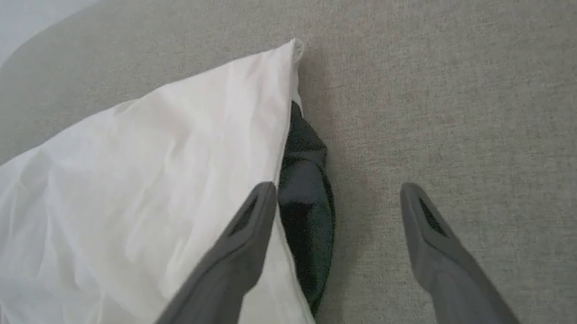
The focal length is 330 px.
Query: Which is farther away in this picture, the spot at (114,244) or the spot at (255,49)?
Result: The spot at (255,49)
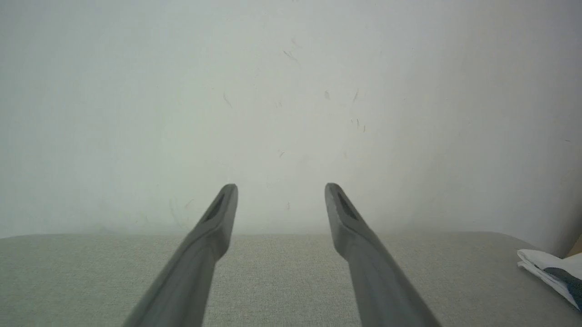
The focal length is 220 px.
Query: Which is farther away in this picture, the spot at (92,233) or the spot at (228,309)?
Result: The spot at (92,233)
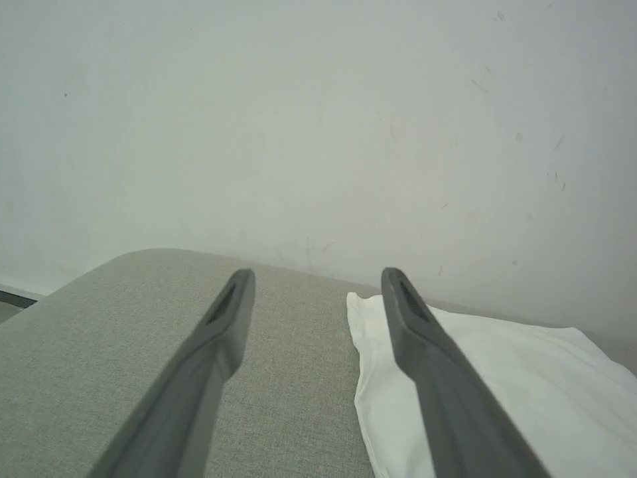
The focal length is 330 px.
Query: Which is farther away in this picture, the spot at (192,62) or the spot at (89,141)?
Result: The spot at (89,141)
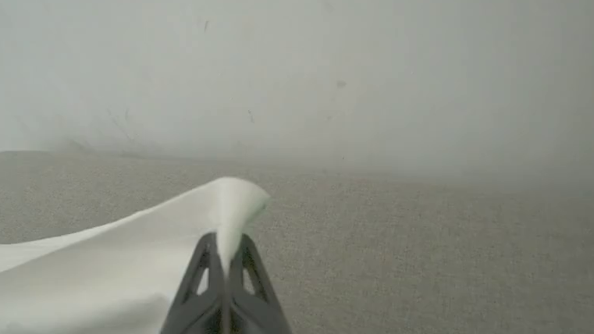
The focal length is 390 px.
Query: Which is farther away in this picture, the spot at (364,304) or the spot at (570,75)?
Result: The spot at (570,75)
